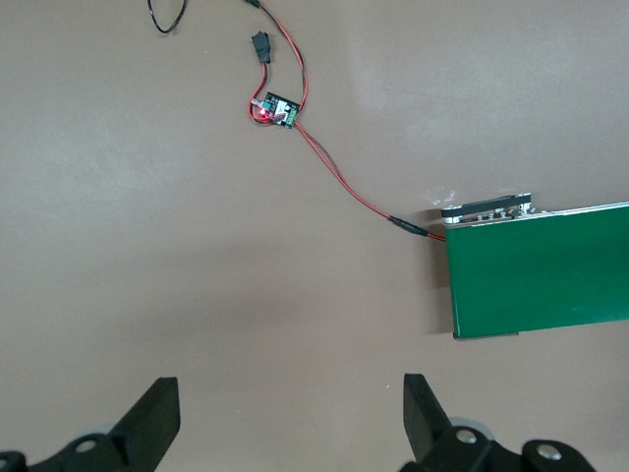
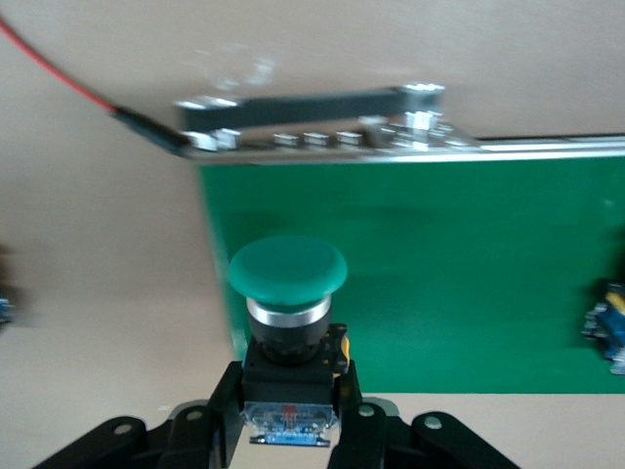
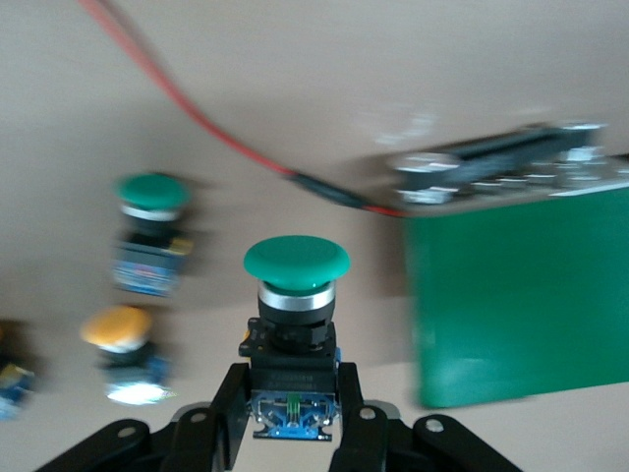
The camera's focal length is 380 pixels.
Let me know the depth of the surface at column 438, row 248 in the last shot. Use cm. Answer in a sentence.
The camera sees the surface at column 438, row 248 in the last shot at a depth of 21.1 centimetres.
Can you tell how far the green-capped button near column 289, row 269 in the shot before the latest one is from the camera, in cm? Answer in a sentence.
In camera coordinates, the green-capped button near column 289, row 269 in the shot before the latest one has a depth of 13.1 centimetres.
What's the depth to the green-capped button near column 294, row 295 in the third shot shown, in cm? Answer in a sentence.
The depth of the green-capped button near column 294, row 295 in the third shot shown is 13.0 centimetres.
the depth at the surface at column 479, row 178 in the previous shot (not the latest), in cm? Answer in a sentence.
Looking through the camera, the surface at column 479, row 178 in the previous shot (not the latest) is about 17.0 centimetres away.
